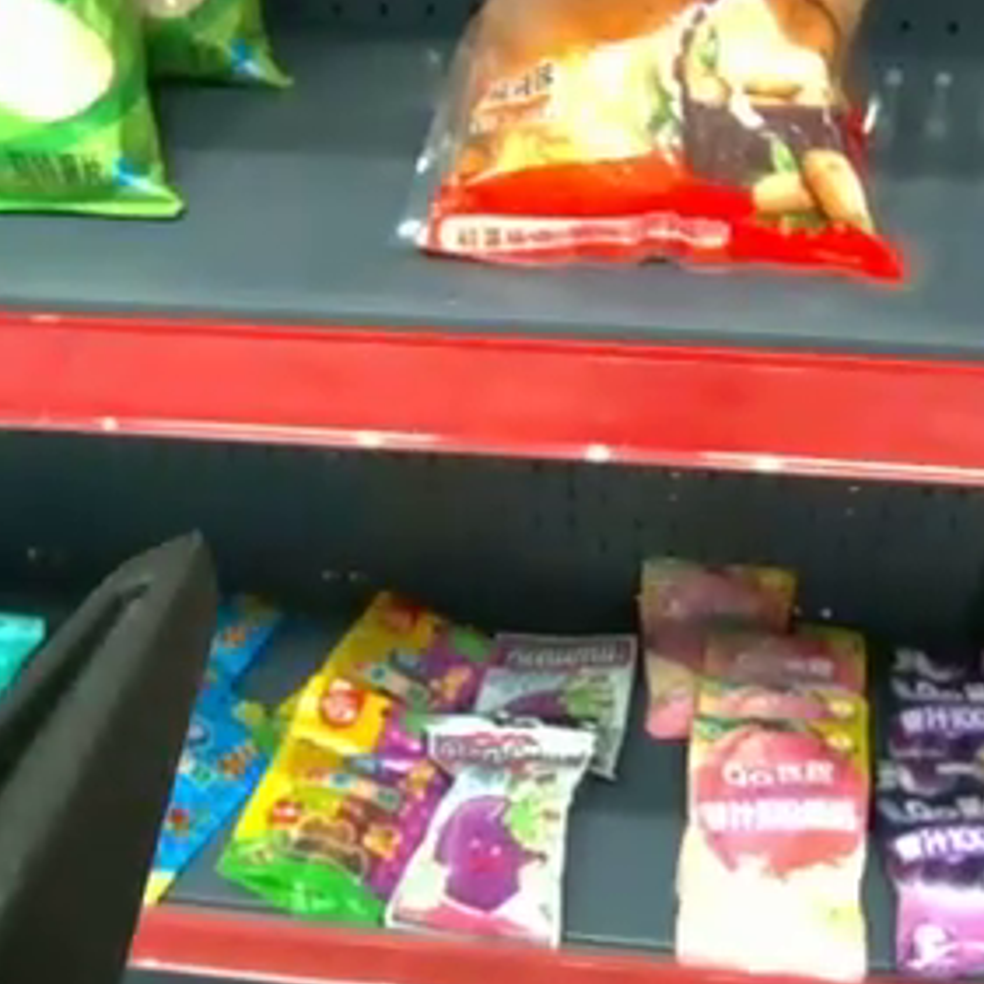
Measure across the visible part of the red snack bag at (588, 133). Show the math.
Actual size ~ 15.9 cm
Edge pixels: (435, 133), (863, 133)
Size in the image = 863 - 435 = 428 px
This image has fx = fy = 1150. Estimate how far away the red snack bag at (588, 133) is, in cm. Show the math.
Depth = focal length * actual size / size in the image = 1150 * 15.9 / 428 = 42.7 cm
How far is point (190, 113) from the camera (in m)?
0.534
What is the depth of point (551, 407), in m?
0.392
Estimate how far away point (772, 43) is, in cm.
40.2
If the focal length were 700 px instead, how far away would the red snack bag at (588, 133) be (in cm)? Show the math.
Depth = focal length * actual size / size in the image = 700 * 15.9 / 428 = 26.0 cm
